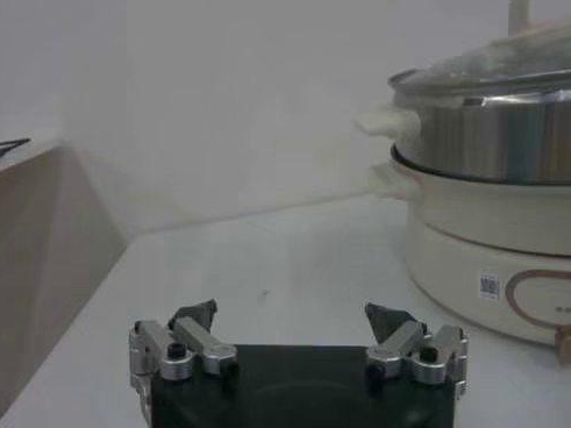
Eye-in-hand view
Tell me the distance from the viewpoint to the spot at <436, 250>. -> 0.360 m
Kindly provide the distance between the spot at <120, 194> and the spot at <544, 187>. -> 0.646 m
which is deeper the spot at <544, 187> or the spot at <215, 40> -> the spot at <215, 40>
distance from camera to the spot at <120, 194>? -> 0.694 m
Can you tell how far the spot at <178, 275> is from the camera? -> 0.541 m
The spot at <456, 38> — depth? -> 0.610 m
